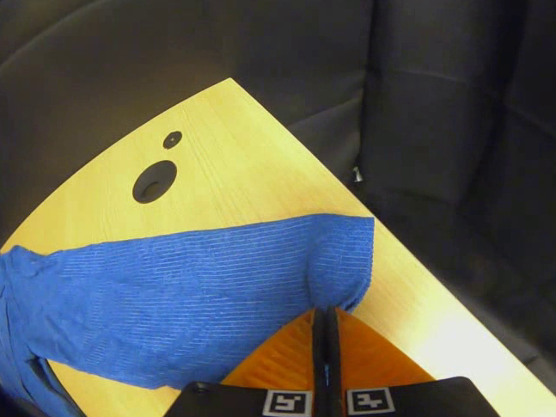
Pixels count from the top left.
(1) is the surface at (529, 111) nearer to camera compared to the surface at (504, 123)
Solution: yes
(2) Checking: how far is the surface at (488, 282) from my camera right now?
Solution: It's roughly 44.7 centimeters from the lens.
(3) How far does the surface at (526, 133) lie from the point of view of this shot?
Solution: Close to 28.9 centimeters.
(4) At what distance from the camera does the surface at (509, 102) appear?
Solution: Around 29.2 centimeters.
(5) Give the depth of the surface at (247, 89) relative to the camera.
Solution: Depth: 39.6 centimeters.
